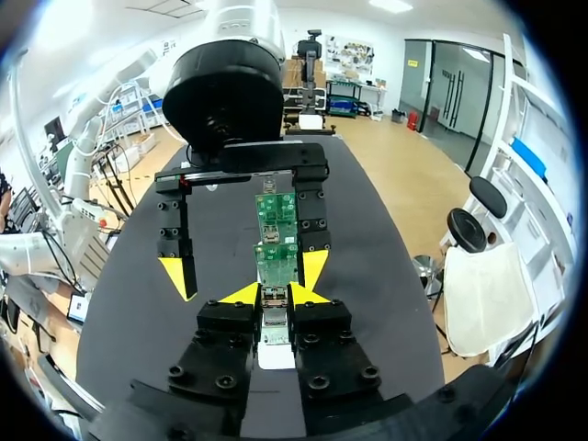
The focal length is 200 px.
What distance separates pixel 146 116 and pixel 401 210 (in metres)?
5.097

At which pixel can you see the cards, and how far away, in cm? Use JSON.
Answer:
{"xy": [277, 234], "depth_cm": 17.8}

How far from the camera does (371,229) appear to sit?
379 mm

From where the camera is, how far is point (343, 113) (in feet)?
10.789

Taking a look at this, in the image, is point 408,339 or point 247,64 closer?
point 247,64

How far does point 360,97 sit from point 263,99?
4438 millimetres

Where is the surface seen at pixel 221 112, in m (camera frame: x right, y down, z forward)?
(-0.032, -0.055, 0.090)

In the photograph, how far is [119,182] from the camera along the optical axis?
1.170 metres

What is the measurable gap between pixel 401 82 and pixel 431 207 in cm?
373.1

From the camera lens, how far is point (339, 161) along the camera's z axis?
1.915 feet

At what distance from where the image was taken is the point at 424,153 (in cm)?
236.3

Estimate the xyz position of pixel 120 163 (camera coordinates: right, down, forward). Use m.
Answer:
(-2.474, -0.775, 2.147)

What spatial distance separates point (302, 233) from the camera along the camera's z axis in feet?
0.442

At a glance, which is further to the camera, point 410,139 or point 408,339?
point 410,139

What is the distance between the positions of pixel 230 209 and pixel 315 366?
1.341 ft

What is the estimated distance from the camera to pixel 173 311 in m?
0.257

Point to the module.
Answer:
(275, 299)

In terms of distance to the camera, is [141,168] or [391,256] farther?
[141,168]

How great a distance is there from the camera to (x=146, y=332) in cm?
22.1
